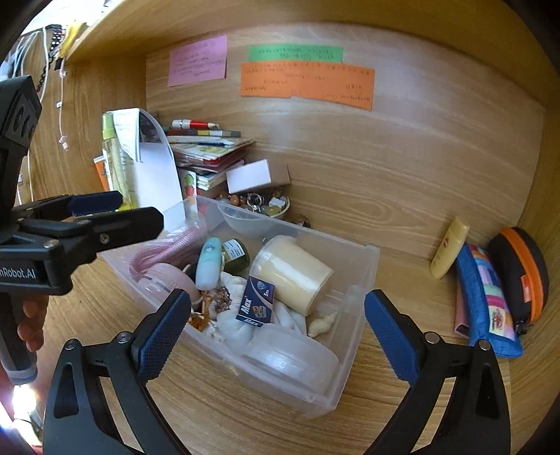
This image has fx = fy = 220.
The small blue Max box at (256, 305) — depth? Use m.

0.162m

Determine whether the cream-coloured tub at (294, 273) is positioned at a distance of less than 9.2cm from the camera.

no

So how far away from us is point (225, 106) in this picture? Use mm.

313mm

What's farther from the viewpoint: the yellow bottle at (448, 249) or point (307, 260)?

the yellow bottle at (448, 249)

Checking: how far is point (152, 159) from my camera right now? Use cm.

26.8cm

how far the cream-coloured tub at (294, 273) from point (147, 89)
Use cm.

49.2cm

